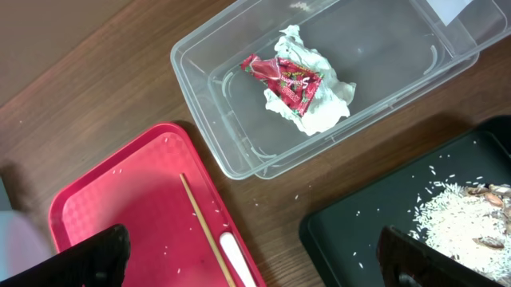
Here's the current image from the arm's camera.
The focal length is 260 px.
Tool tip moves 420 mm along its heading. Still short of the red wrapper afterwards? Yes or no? No.
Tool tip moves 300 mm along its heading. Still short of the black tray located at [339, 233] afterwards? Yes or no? No.
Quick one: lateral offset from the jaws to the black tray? Right: 111 mm.
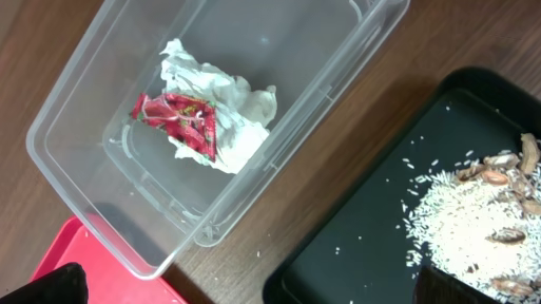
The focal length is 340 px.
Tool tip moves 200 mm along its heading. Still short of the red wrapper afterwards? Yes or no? Yes.
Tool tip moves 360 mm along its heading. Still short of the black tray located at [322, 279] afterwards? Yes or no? No.
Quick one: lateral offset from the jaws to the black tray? Right: 69 mm.
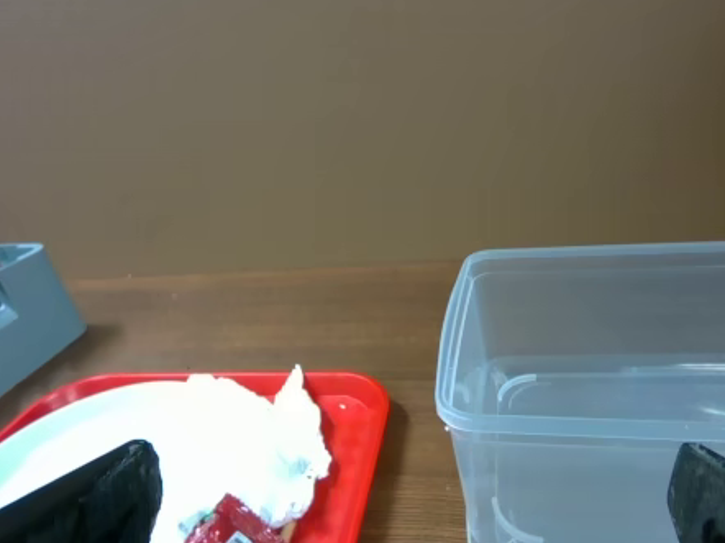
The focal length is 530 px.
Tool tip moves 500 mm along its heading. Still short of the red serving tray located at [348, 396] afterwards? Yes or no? No.
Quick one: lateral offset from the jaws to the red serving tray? Left: 53 mm.
